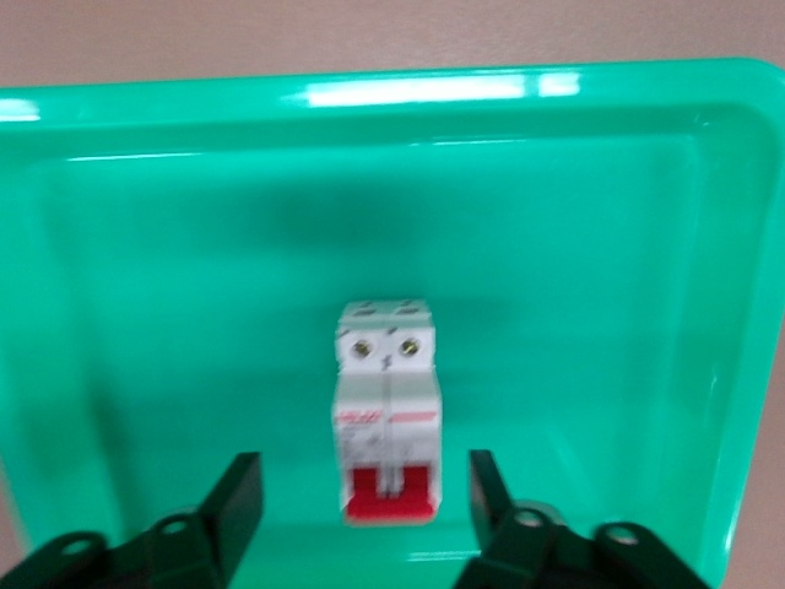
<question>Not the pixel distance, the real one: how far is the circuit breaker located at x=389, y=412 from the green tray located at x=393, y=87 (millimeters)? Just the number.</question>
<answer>110</answer>
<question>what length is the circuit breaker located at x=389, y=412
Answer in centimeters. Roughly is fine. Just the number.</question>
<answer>9</answer>
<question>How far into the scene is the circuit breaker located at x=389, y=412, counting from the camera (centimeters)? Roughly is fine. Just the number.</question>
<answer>16</answer>
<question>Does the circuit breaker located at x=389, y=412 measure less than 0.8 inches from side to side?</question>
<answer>Nope.</answer>
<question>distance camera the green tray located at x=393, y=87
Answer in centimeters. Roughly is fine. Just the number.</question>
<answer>16</answer>
